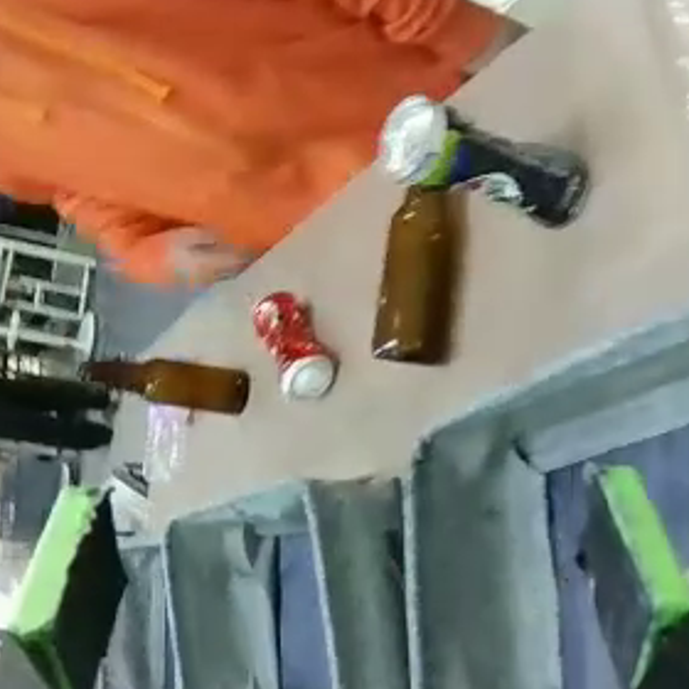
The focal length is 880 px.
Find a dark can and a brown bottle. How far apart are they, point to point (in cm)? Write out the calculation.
Dark can: at (434, 148), depth ≈ 52.2 cm
Brown bottle: at (422, 234), depth ≈ 67.6 cm
Gap in the image plane ≈ 5.0 cm
Depth gap = 67.6 − 52.2 = 15.4 cm
Distance = √(gap in the image plane² + depth gap²) = √(5.0² + 15.4²) = 16.2 cm
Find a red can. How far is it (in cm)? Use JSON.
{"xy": [308, 370], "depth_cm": 81.4}
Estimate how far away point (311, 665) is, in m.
0.73
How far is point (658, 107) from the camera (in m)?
0.52
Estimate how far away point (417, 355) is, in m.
0.67
